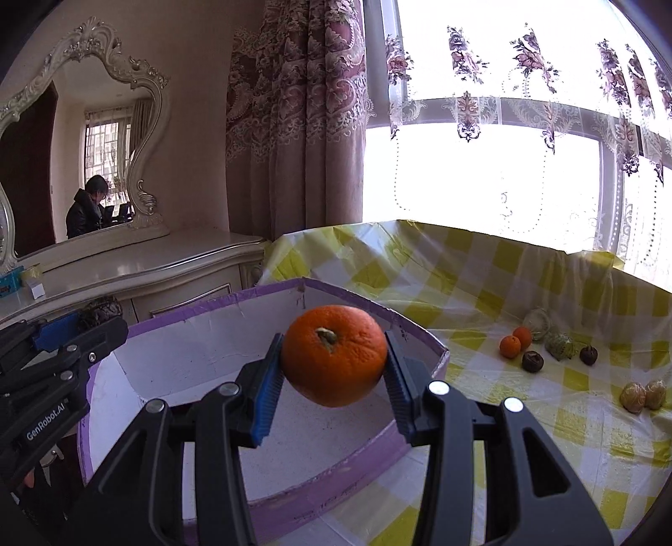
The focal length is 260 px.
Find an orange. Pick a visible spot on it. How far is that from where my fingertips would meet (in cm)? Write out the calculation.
Where the fingertips would meet: pixel (337, 348), depth ~ 12.9 cm
Orange: pixel (334, 349), depth ~ 9.1 cm
Ahead = object depth - fingertip depth = 9.1 - 12.9 = -3.8 cm
Right of the fingertips ~ -0.1 cm
Down from the fingertips ~ -1.0 cm
Distance = sqrt(ahead**2 + right**2 + down**2) = sqrt((-3.8)**2 + (-0.1)**2 + (-1.0)**2) = 3.9 cm
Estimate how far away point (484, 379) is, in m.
0.312
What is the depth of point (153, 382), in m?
0.264
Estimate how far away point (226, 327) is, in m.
0.328
